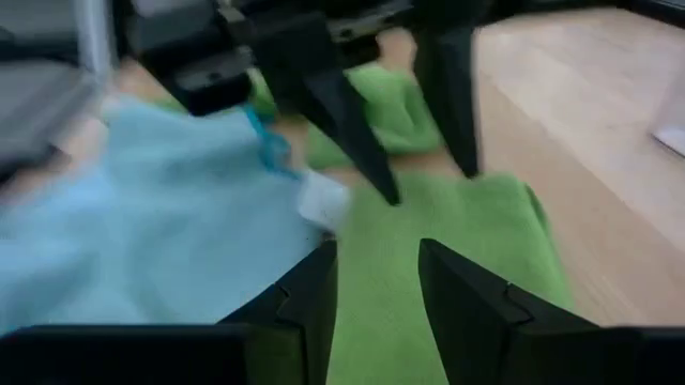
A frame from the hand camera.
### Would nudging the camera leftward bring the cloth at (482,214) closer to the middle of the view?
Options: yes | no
no

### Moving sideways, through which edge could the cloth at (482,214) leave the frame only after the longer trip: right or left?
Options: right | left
left

